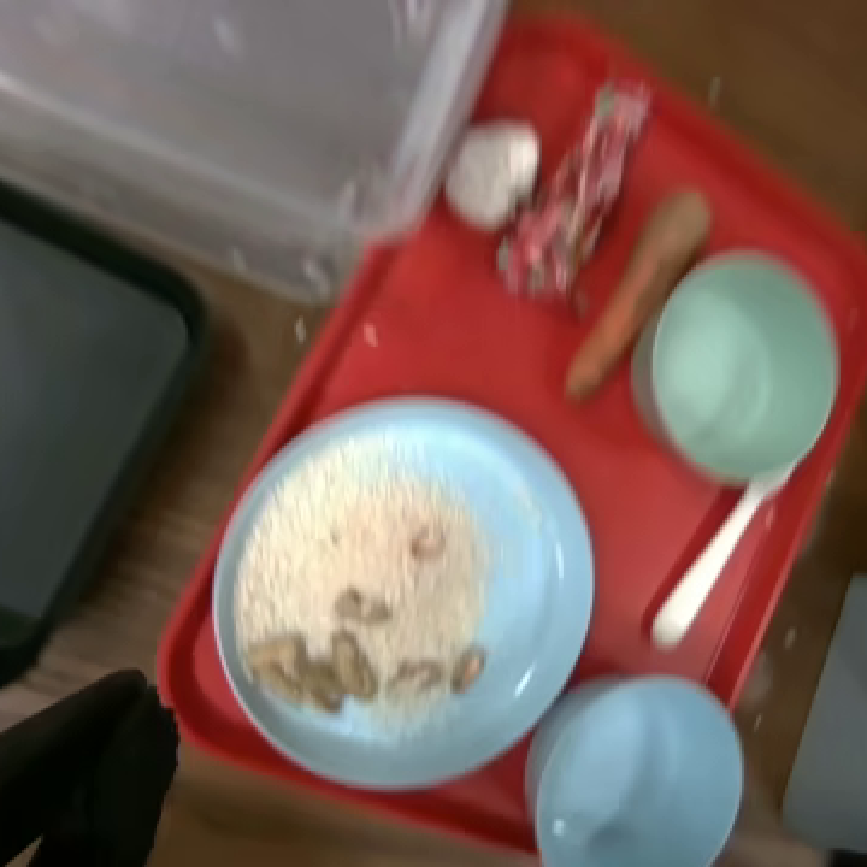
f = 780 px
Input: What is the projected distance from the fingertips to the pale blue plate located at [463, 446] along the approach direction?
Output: Close to 28 centimeters.
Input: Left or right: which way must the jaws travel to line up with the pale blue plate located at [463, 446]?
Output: Left, no doubt.
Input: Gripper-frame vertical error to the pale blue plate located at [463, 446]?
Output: You'd move 11 centimeters down.
